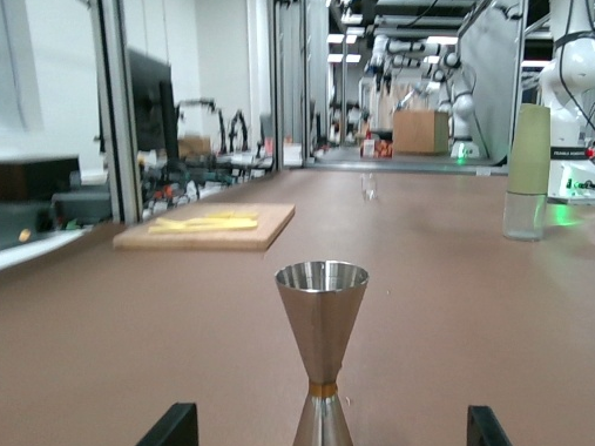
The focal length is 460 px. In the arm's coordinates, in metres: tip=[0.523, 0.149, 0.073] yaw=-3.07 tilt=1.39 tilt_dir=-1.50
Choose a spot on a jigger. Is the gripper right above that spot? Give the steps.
Jigger: pixel (323, 371)
Where the gripper would land: below the picture
Error right in the picture: about -0.011 m
Error up in the picture: about 0.072 m
Picture right, in the arm's axes = (cos(yaw), sin(yaw)) = (cos(-3.07), sin(-3.07)) = (-0.997, -0.072)
Picture up, in the arm's axes = (-sin(yaw), cos(yaw)) = (0.072, -0.997)
Move = error right * picture right + error up * picture up = -0.011 * (-0.997, -0.072) + 0.072 * (0.072, -0.997) = (0.016, -0.071) m
Target = tip + move = (0.523, 0.149) + (0.016, -0.071) = (0.539, 0.078) m
Length of the move = sqrt(0.016^2 + (-0.071)^2) = 0.073 m
Lined up (within 0.02 m)? 0.073 >= 0.02, so no
